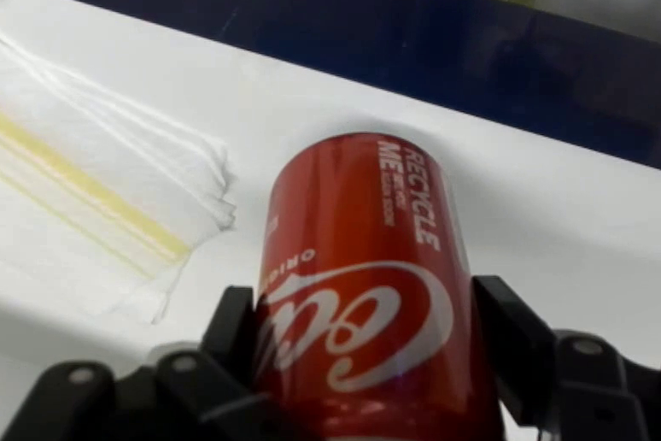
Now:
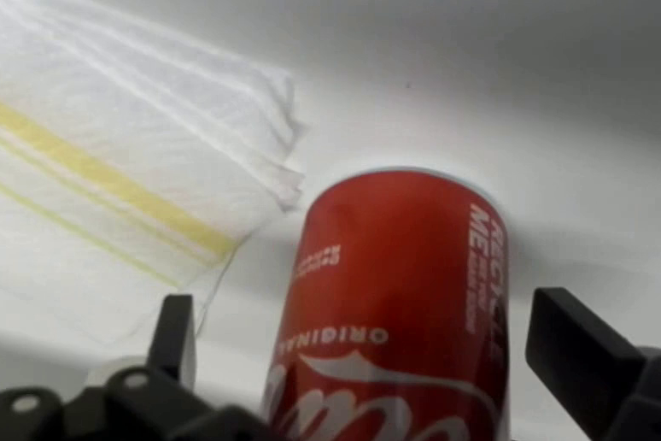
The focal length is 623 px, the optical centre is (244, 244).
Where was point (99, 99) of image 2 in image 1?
[103, 144]
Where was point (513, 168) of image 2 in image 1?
hidden
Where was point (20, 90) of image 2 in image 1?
[50, 133]
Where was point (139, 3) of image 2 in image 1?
[132, 93]
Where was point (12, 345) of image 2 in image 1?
[18, 313]
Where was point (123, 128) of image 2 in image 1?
[117, 164]
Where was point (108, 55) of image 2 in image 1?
[110, 119]
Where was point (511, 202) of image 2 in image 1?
hidden
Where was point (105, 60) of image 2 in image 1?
[108, 122]
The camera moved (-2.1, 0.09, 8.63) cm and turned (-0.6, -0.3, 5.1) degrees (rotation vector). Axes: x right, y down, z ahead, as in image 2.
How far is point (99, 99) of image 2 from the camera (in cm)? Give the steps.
Same point in image 1: (103, 144)
Lens distortion: small
With the camera's turn undone = (103, 144) rotated by (0.6, 0.3, -5.1) degrees = (98, 150)
Parallax in y = 150 - 99 = 51 px
Pixels from centre = 150 - 244 = -94 px
Depth = (focal length * move down - pixels from centre * move ahead) / parallax = (623 * 0.09 - (-94) * 8.63) / 51 = (56.07 - (-811.22)) / 51 = 867.29 / 51 = 17.0 cm
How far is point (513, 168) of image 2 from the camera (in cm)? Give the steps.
Same point in image 1: hidden, so can't triangulate
Depth by eye: about 15.5 cm
